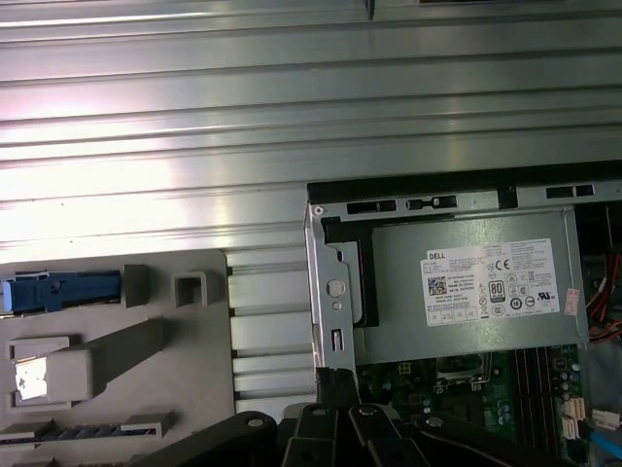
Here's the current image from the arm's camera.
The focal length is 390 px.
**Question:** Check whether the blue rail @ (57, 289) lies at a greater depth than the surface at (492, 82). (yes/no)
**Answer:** no

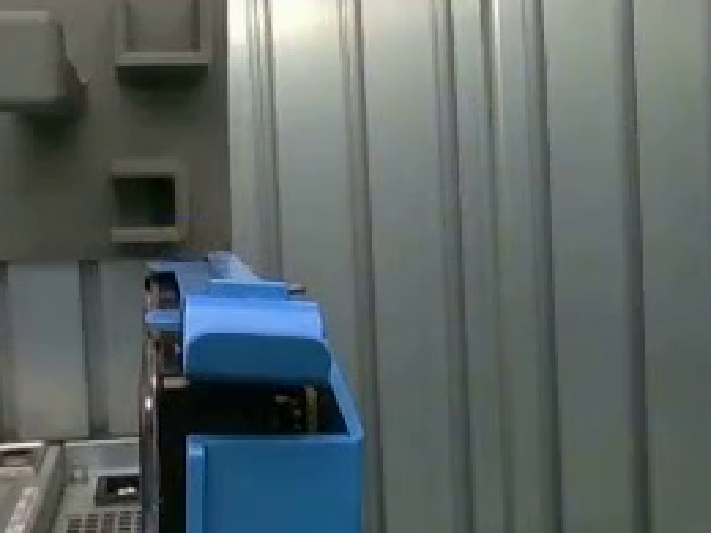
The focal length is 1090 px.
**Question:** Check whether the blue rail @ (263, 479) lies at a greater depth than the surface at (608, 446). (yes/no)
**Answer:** no

